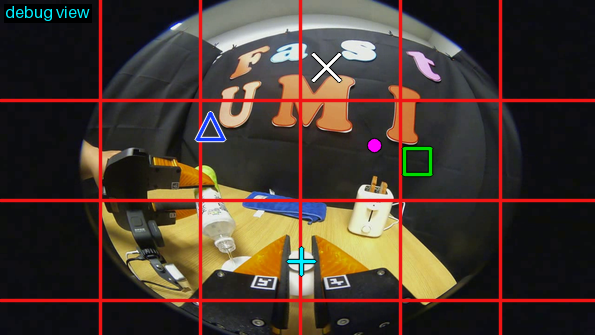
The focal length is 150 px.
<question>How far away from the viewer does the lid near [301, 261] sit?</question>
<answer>Approximately 9.9 cm.</answer>
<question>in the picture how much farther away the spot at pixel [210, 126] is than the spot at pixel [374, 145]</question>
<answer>Approximately 23.3 cm.</answer>
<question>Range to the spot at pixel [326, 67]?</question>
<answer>Approximately 51.5 cm.</answer>
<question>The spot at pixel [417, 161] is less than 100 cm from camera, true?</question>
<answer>Yes.</answer>
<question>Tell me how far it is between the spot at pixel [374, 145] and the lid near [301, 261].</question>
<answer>Approximately 51.9 cm.</answer>
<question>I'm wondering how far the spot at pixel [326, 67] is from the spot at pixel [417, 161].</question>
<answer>Approximately 60.2 cm.</answer>
